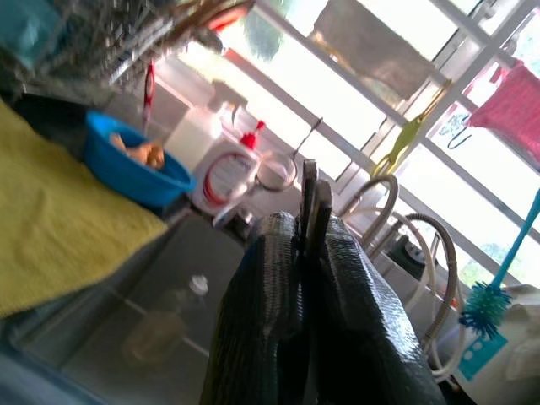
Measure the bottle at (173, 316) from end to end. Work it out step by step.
Physical size: about 17.0 cm
Endpoints: (133, 364), (205, 278)
Apparent size = sqrt((205 - 133)^2 + (364 - 278)^2) = 112 px
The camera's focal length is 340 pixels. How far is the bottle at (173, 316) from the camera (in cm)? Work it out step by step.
Depth = focal length * physical size / apparent size = 340 * 17.0 / 112 = 51.6 cm
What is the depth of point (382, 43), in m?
0.633
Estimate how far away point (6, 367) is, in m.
0.177
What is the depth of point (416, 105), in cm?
66.8
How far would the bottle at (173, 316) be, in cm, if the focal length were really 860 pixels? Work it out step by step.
Depth = focal length * physical size / apparent size = 860 * 17.0 / 112 = 130.5 cm
